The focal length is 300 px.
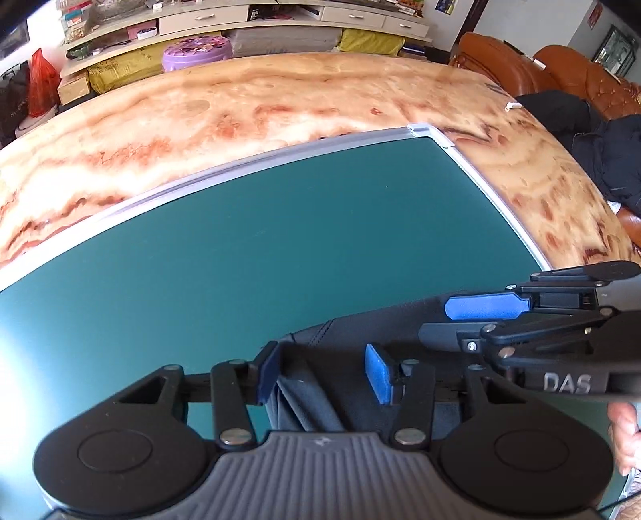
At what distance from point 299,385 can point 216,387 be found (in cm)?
6.9

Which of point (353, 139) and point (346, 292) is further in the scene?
point (353, 139)

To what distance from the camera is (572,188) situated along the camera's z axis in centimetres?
41.3

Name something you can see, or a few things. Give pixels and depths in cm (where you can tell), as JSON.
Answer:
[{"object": "dark jacket", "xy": [592, 140]}, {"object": "green silver-framed mat", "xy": [280, 239], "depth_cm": 20.2}]

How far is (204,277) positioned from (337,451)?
0.150 m

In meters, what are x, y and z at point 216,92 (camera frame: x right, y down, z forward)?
(-0.134, -0.230, 0.299)

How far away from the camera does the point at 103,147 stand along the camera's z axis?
228mm

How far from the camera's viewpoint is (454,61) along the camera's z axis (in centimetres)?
112.8

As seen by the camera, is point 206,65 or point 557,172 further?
point 557,172

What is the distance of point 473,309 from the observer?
0.174 metres

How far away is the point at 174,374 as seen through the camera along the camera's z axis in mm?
84

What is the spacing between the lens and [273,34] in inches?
47.64

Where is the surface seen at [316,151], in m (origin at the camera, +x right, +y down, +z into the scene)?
(-0.007, -0.114, 0.253)

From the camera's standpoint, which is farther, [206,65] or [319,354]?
[206,65]

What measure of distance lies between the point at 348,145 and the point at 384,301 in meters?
0.161

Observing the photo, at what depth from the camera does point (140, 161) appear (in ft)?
0.746

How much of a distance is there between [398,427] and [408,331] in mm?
112

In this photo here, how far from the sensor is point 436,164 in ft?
0.940
